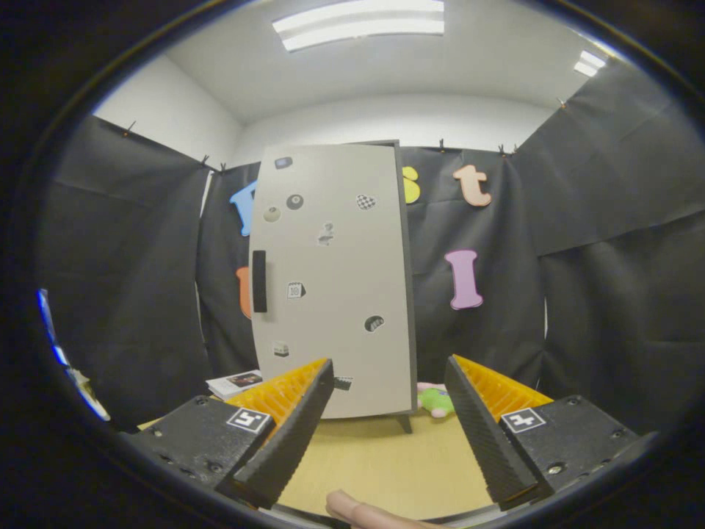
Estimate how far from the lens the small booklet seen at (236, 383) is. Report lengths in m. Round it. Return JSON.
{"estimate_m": 0.67}
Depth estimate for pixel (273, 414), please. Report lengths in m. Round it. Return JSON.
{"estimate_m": 0.08}
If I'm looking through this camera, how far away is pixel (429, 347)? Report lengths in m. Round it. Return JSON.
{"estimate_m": 1.01}
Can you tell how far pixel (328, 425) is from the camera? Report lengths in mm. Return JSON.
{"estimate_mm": 575}
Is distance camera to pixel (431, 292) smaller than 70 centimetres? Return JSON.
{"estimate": false}
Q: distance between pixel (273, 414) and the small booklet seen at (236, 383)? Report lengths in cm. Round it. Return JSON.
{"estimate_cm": 82}
